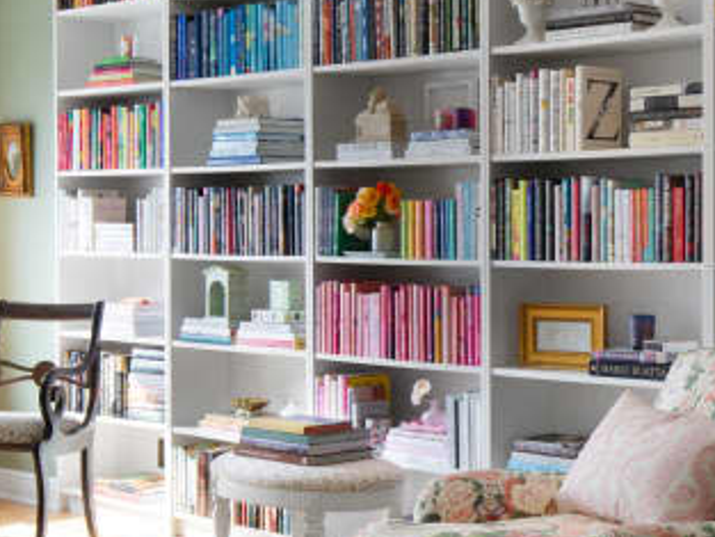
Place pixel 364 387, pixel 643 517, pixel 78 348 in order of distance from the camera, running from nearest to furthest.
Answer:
pixel 643 517 < pixel 364 387 < pixel 78 348

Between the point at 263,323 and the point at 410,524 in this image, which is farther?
the point at 263,323

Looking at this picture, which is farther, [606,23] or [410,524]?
[606,23]

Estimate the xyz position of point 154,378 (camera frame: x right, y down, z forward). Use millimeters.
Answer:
(-801, 437, 5744)

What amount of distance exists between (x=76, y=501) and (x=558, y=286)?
8.58ft

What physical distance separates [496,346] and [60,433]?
5.66 ft

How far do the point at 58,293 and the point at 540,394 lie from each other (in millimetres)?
2560

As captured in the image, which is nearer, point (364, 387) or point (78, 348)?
point (364, 387)

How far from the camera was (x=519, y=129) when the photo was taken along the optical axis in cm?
436

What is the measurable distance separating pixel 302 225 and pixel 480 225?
0.89m

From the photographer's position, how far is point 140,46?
618 cm

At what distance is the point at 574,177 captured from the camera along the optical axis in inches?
175

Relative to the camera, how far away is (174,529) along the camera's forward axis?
5589mm

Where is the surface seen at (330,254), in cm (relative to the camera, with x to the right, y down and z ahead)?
(-9, -5, 498)

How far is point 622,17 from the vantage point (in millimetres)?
4093

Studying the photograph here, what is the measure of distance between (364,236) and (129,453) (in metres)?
1.83

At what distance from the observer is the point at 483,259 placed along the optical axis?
4435mm

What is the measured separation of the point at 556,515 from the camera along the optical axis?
127 inches

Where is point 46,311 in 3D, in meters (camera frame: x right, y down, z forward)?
(-1.20, 0.17, 5.68)

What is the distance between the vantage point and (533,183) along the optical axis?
4.32 meters

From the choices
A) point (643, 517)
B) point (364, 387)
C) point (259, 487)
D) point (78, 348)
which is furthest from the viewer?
point (78, 348)

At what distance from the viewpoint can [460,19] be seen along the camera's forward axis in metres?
4.55

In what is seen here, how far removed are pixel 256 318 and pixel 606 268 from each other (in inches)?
64.8
